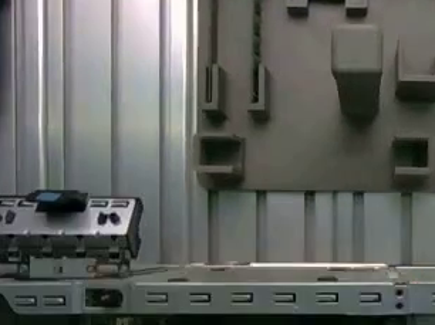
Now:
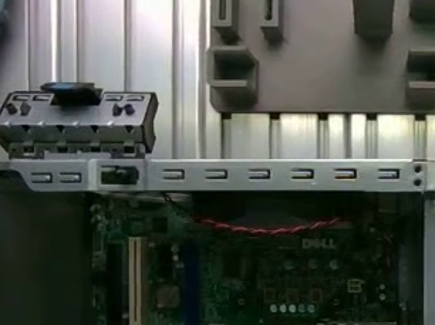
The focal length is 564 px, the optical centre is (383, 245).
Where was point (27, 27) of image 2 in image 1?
[14, 105]
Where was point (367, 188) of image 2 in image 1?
[349, 311]
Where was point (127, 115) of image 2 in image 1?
[112, 224]
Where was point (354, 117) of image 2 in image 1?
[341, 194]
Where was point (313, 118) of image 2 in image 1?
[300, 195]
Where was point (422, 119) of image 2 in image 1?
[409, 196]
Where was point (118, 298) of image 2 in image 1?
out of view
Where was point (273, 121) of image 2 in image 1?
[260, 197]
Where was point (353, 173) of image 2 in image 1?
[335, 297]
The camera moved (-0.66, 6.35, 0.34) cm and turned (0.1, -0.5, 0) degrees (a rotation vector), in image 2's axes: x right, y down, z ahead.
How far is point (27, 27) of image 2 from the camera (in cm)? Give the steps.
In image 1: (14, 105)
Lens distortion: too large to triangulate
Depth ~ 45.2 cm
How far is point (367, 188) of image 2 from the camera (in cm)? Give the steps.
In image 1: (349, 311)
Lens distortion: small
With the camera's turn undone = (349, 311) rotated by (-0.1, 0.5, 0) degrees = (354, 312)
Shift in y = 312 - 188 = 124 px
Pixels from centre = 312 - 245 = 67 px
Depth = (focal length * move down - pixels from centre * move ahead) / shift = (564 * 6.35 - 67 * 0.34) / 124 = (3581.4 - 22.78) / 124 = 3558.62 / 124 = 28.7 cm
